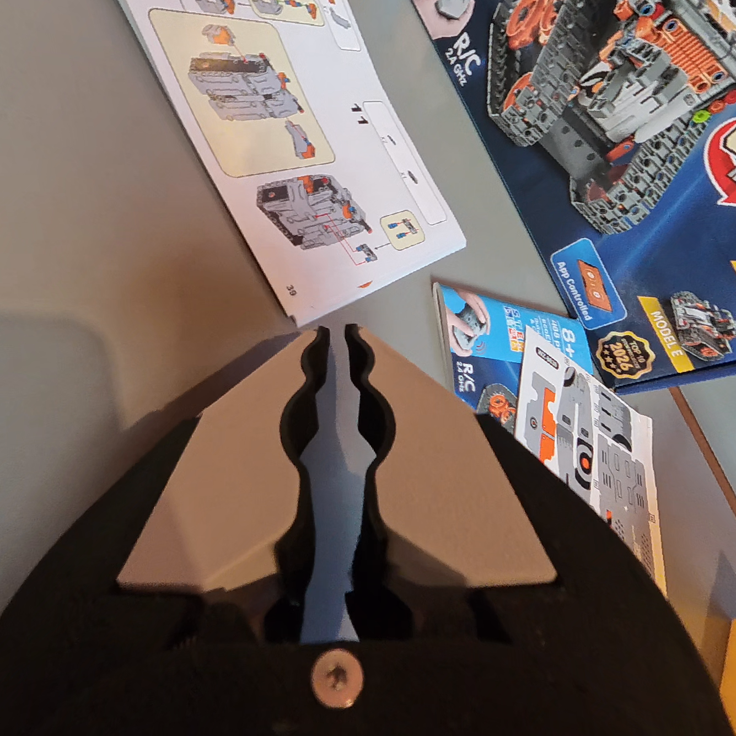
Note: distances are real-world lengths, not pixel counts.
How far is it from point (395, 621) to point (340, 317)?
0.112 metres

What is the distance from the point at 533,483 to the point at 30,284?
13.4cm

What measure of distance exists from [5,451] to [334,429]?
0.313ft

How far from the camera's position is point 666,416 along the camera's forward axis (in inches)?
13.14

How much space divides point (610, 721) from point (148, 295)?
141 mm

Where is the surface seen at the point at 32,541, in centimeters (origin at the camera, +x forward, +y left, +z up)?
(10.1, 8.1, -4.1)

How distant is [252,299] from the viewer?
156 mm

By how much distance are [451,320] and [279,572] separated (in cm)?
15.9

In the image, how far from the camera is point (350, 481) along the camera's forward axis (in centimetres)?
15.9

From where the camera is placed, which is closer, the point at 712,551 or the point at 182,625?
the point at 182,625

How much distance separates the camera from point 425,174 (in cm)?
24.0

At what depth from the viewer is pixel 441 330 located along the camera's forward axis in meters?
0.212

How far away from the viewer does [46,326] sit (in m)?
0.115

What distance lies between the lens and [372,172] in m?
0.213

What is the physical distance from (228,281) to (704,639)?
0.333m

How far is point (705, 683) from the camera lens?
0.182ft

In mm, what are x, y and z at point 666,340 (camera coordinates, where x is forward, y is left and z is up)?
(256, -164, 15)

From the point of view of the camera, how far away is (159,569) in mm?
64

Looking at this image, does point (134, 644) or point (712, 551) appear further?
point (712, 551)

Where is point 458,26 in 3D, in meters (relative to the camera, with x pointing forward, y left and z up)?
(0.272, -0.053, 0.206)
